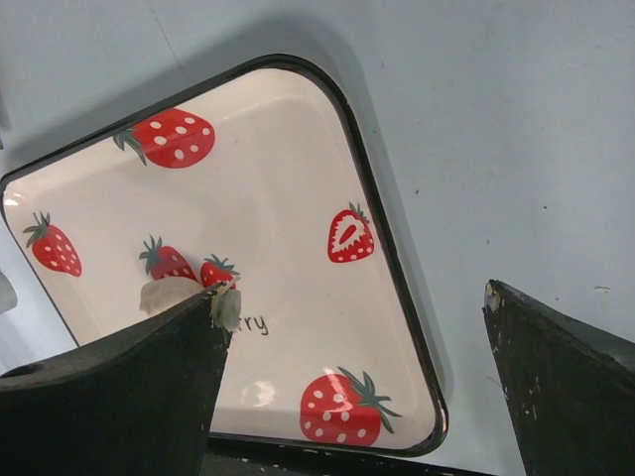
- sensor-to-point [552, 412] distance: 9 cm.
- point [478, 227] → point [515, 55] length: 8 cm.
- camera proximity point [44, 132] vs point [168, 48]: Point [168, 48].
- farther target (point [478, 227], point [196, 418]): Point [478, 227].
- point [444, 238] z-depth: 23 cm.
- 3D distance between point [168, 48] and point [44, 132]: 16 cm.
